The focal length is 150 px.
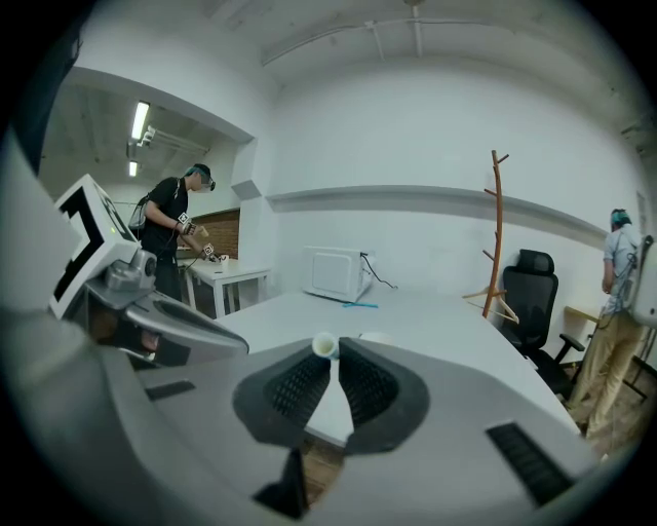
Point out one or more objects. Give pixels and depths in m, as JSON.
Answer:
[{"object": "mug", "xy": [375, 336], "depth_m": 0.308}]

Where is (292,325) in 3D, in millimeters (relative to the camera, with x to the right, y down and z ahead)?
(-130, 214, 489)

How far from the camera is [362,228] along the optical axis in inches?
48.80

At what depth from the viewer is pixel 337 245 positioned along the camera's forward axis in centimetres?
134.3

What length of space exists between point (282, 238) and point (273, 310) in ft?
3.790

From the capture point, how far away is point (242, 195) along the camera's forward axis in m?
1.559

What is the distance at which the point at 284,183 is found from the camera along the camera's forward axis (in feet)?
4.504

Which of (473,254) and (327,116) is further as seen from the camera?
(327,116)

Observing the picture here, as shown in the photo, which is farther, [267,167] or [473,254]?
[267,167]

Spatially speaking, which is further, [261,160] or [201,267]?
[261,160]

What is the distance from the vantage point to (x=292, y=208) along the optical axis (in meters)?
1.532

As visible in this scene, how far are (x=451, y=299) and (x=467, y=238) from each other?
0.472 metres

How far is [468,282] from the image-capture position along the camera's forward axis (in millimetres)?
908

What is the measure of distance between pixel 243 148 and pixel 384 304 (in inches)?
81.40

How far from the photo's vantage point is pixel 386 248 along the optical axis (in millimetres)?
1165

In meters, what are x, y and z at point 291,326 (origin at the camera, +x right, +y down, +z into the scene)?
(-0.131, 0.215, 0.481)

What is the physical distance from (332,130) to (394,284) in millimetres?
1425

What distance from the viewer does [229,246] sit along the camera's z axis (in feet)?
6.861
